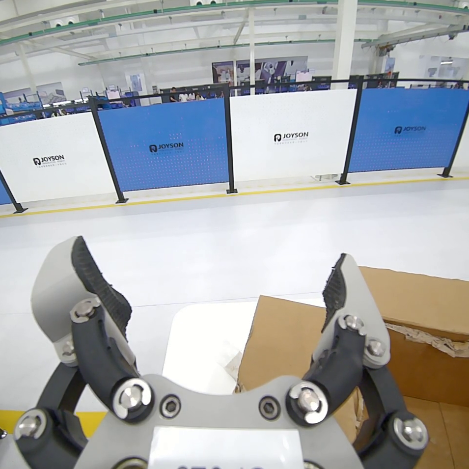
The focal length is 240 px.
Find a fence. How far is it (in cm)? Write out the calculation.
Position in the image: (292, 130)
Edge pixels: (222, 86), (230, 192)
Apparent span = √((230 − 222)² + (192 − 86)²) = 106 px
Physical span ≈ 112.4 cm
Distance from the camera = focal length × physical span ÷ apparent span = 240 × 112.4 ÷ 106 = 254.5 cm
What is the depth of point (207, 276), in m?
1.60
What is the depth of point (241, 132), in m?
2.59
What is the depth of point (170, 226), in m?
2.25
